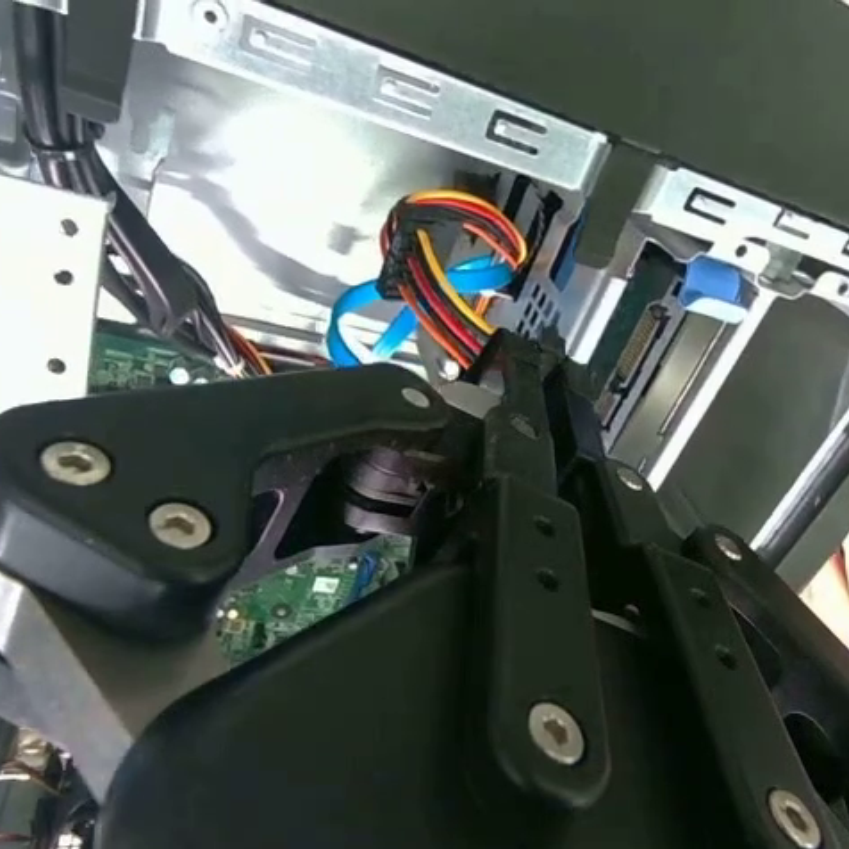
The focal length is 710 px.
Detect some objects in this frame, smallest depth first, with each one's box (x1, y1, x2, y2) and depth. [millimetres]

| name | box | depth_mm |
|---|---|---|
| silver metal bracket | [136, 0, 608, 191] | 113 |
| coiled multicolored wire bundle | [328, 191, 530, 367] | 174 |
| black cable bundle | [12, 4, 259, 373] | 180 |
| green circuit board | [587, 246, 681, 385] | 183 |
| blue flat cable | [326, 257, 514, 367] | 222 |
| green circuit board | [89, 323, 223, 392] | 296 |
| blue flat cable | [348, 553, 378, 603] | 384 |
| green circuit board | [216, 535, 412, 665] | 397 |

